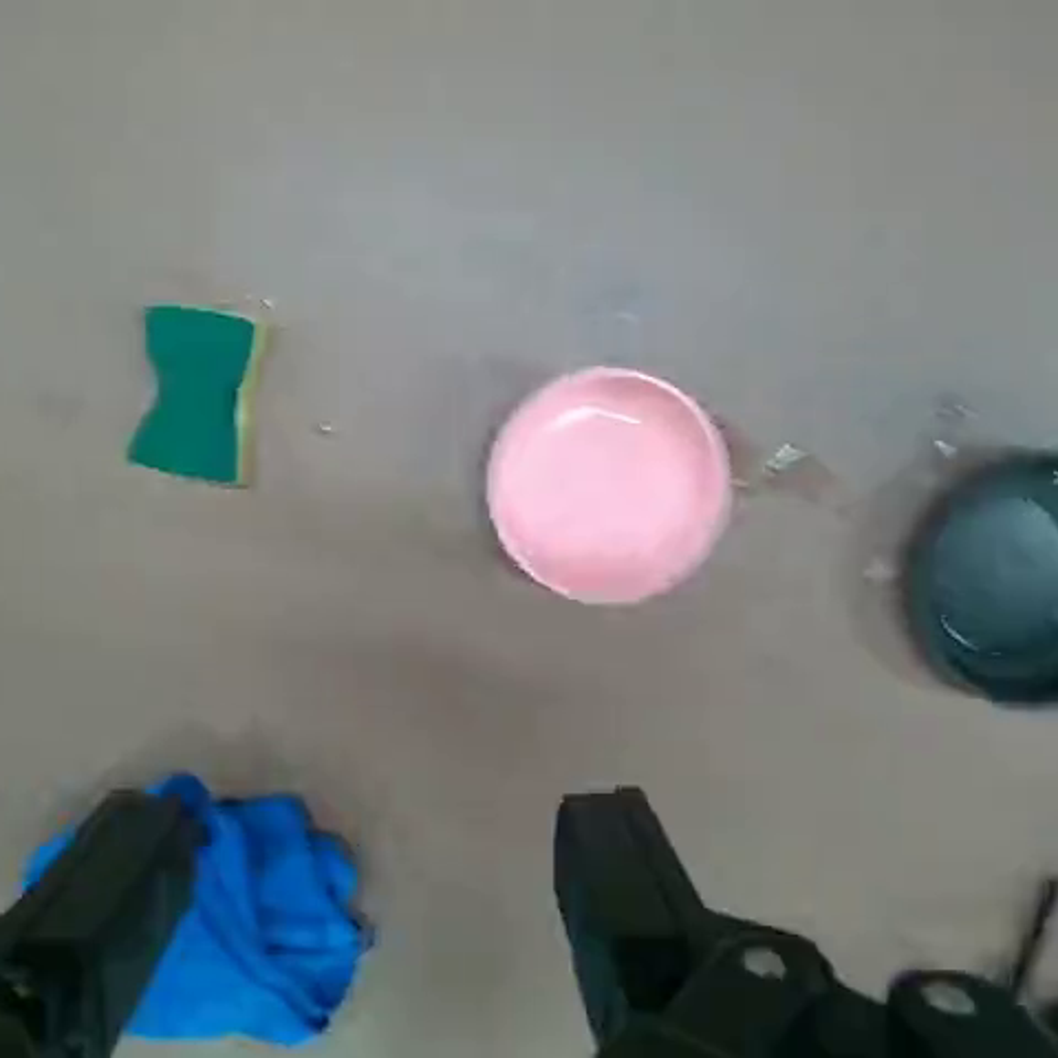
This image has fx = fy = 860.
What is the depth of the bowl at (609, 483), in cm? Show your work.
Physical size ≈ 14.1 cm
Edge pixels: (486, 484), (730, 484)
Apparent size = 730 - 486 = 244 px
Distance = focal length * physical size / apparent size = 860 * 14.1 / 244 = 49.7 cm
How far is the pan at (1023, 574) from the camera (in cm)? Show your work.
Physical size ≈ 16.1 cm
Edge pixels: (1015, 452), (1015, 704)
Apparent size = 704 - 452 = 252 px
Distance = focal length * physical size / apparent size = 860 * 16.1 / 252 = 54.9 cm
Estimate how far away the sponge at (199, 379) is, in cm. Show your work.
Physical size ≈ 10.5 cm
Edge pixels: (187, 477), (208, 306)
Apparent size = sqrt((208 - 187)^2 + (477 - 306)^2) = 172 px
Distance = focal length * physical size / apparent size = 860 * 10.5 / 172 = 52.5 cm
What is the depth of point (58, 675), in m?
0.58
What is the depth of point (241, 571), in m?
0.56
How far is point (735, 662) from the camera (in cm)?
56.3
